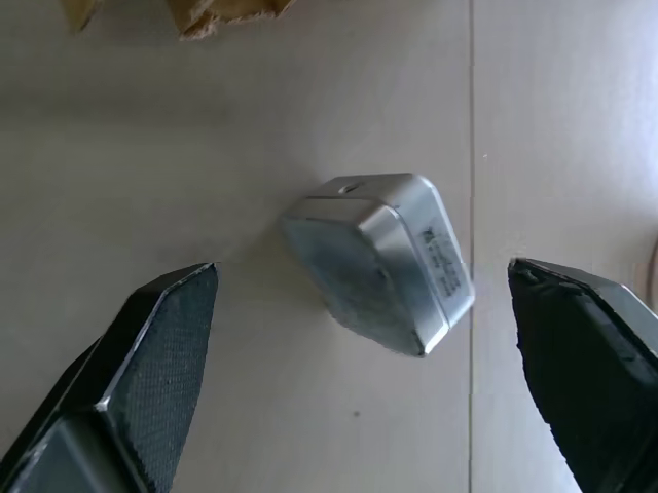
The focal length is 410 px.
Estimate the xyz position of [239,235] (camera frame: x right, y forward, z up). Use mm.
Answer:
(-24, 114, 3)

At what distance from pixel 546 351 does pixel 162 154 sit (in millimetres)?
97

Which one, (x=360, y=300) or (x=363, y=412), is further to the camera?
(x=363, y=412)

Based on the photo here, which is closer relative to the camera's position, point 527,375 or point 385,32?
point 527,375

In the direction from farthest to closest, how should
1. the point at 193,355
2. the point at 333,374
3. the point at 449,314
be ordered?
the point at 333,374, the point at 449,314, the point at 193,355

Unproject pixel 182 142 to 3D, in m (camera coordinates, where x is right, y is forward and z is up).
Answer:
(-0.036, 0.103, 0.026)

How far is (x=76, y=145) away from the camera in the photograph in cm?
9.1

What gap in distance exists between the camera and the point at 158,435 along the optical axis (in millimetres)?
66

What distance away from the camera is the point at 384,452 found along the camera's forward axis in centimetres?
15.6

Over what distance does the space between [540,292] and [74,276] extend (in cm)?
10.1

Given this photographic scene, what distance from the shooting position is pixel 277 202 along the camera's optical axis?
121 mm

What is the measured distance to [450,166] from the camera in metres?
0.164

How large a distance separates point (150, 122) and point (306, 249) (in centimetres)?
5.2

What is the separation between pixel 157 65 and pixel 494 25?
14.6 cm

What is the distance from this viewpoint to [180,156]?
0.339 feet

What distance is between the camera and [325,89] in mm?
126

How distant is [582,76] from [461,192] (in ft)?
0.398

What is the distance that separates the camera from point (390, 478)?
0.521 feet

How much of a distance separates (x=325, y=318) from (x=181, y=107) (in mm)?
77

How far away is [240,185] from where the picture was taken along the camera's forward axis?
0.113 meters

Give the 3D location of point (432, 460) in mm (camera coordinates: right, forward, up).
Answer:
(47, 173, -93)

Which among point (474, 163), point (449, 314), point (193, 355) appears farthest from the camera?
point (474, 163)

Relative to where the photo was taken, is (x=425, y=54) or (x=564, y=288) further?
(x=425, y=54)
